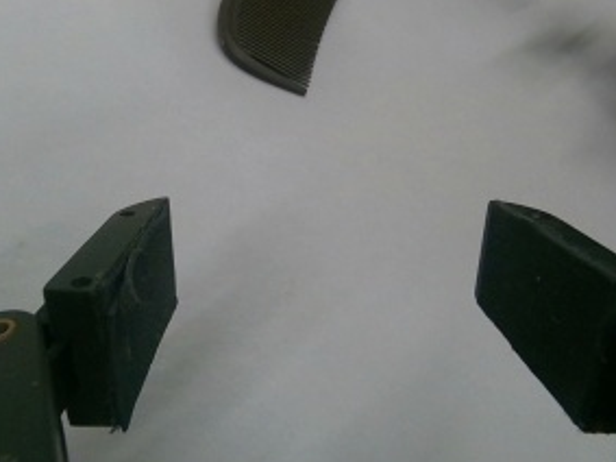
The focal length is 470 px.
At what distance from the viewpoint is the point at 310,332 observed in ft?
0.514

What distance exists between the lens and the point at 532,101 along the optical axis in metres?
0.291

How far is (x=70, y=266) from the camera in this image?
0.069m

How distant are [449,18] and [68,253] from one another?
276mm

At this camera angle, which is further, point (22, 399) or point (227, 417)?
point (227, 417)

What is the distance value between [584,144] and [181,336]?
0.263 metres

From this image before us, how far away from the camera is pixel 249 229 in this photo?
0.167m

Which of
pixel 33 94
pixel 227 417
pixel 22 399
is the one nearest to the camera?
pixel 22 399

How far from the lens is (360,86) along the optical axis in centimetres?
23.5

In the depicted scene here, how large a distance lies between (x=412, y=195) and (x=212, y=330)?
11.0 centimetres

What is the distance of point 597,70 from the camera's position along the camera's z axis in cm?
34.6

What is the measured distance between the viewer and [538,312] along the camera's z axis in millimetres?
88

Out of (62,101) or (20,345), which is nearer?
(20,345)

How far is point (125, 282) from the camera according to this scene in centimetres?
7.2

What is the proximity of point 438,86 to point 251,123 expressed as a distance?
121 mm

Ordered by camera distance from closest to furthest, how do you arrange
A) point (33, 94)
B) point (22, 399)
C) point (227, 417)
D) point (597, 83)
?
point (22, 399) → point (227, 417) → point (33, 94) → point (597, 83)

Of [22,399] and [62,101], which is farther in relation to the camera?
[62,101]

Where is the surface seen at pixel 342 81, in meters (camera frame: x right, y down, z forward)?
(0.017, -0.073, 0.231)

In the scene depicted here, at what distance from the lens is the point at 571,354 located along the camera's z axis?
81 mm

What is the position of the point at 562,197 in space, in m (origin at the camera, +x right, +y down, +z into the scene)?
(0.131, -0.018, 0.252)

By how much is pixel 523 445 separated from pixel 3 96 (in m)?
0.216

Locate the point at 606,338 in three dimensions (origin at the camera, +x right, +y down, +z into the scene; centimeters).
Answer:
(4.5, 1.6, 7.5)

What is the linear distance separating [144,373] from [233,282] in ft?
0.242
